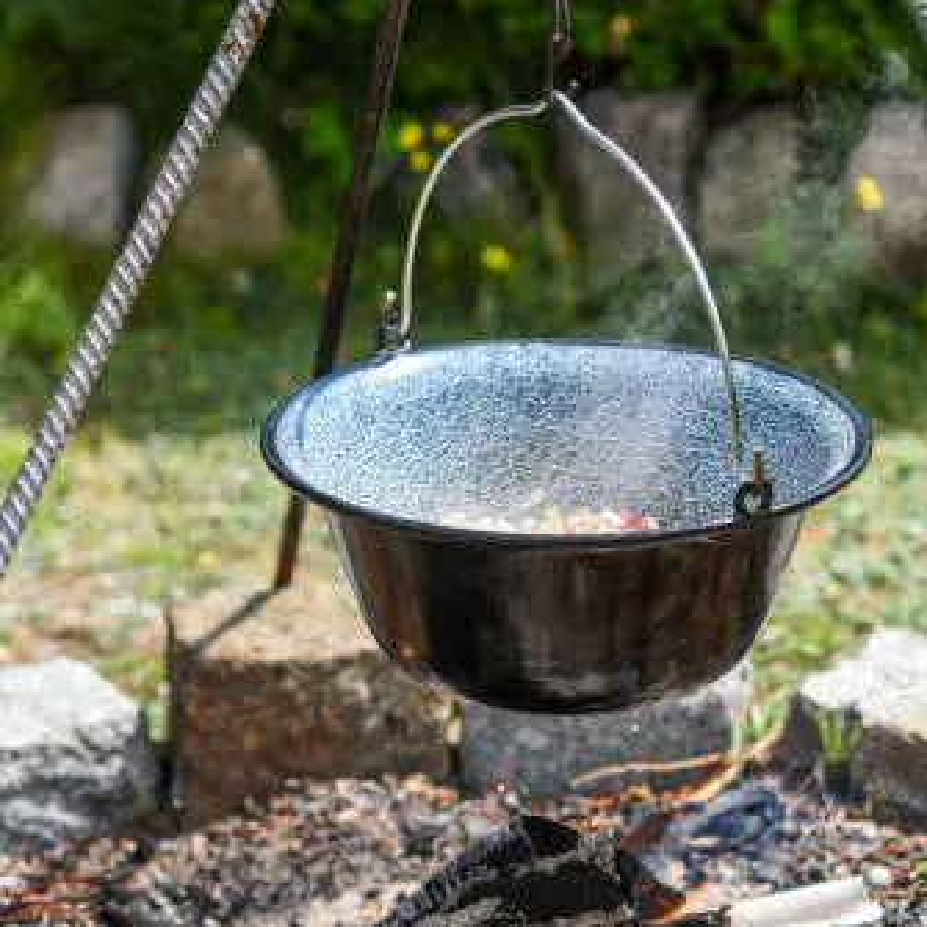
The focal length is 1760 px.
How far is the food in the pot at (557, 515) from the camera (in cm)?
247.3
